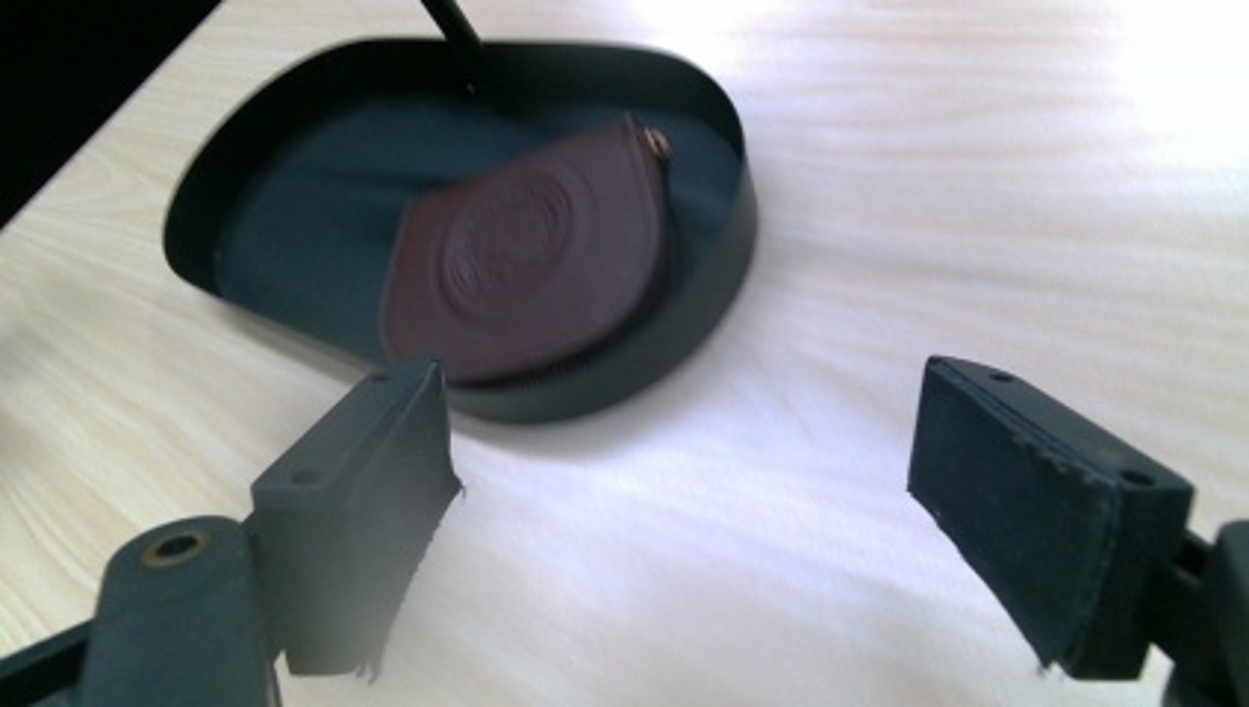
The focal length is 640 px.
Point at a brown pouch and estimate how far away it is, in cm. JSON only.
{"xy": [525, 257], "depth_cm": 21.4}
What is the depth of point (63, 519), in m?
0.27
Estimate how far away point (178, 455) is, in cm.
26.7
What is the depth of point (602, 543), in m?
0.19
